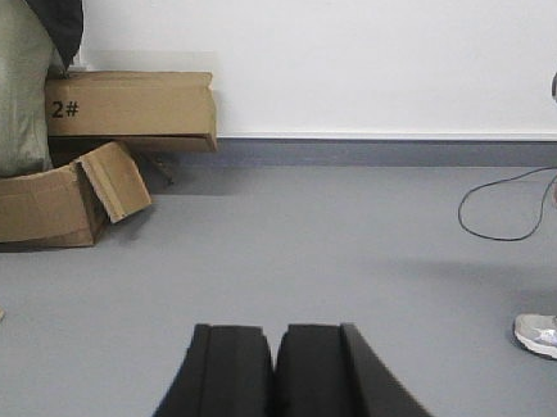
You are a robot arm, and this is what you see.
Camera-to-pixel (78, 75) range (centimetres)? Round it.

206 centimeters

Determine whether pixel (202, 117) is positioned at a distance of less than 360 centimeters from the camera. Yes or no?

yes

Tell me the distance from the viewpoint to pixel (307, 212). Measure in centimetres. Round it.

203 centimeters

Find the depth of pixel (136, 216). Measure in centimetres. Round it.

201 centimeters

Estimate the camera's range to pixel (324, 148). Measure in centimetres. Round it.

229 centimeters

